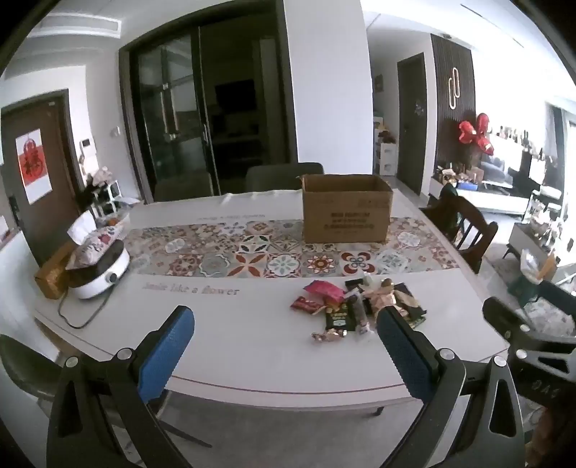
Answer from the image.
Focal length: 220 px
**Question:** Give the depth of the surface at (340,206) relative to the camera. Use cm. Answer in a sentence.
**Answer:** The camera sees the surface at (340,206) at a depth of 52.6 cm.

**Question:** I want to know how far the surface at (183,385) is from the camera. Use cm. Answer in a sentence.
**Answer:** The surface at (183,385) lies at roughly 27.9 cm from the camera.

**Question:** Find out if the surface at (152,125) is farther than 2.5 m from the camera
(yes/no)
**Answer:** no

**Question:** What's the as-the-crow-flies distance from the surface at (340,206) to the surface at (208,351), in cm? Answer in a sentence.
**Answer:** Between the surface at (340,206) and the surface at (208,351), the distance is 43.2 cm.

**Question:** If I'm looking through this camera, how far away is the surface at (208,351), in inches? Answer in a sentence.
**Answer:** The surface at (208,351) sits 13.5 in from the camera.

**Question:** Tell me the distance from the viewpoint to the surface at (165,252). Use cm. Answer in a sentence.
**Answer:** In this image, the depth of the surface at (165,252) is roughly 62.6 cm.

